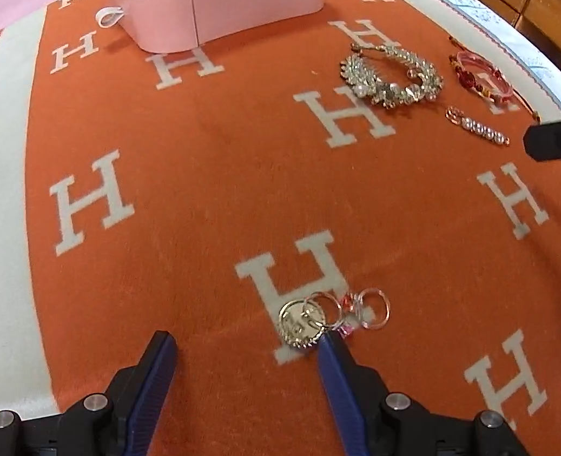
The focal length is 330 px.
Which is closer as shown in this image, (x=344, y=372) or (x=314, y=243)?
(x=344, y=372)

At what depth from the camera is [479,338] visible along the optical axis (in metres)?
0.128

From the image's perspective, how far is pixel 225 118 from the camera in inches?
6.97

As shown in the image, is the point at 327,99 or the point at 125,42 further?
the point at 125,42

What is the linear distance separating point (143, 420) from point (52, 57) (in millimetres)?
300

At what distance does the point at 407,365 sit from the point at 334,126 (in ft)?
0.419

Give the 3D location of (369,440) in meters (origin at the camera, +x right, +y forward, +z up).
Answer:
(0.023, 0.066, -0.050)

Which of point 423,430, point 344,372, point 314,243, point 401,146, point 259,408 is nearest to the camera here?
point 423,430

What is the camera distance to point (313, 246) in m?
0.144

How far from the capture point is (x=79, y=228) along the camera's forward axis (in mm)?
141

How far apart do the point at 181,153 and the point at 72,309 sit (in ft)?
0.310

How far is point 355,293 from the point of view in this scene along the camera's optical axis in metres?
0.135

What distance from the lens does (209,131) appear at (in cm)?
17.2

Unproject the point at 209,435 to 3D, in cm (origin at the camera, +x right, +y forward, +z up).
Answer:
(-2.5, 10.5, -7.8)

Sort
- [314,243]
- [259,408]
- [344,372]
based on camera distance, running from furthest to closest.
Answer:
1. [314,243]
2. [259,408]
3. [344,372]

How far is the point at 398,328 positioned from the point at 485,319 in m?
0.049

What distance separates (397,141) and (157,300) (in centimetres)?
15.0

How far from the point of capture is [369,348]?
0.125 m

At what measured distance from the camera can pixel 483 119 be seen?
0.656ft

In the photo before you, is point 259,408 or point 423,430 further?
point 259,408

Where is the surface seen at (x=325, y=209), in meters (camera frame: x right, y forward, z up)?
(0.021, 0.153, 0.009)

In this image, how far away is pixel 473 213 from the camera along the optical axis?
16.0cm
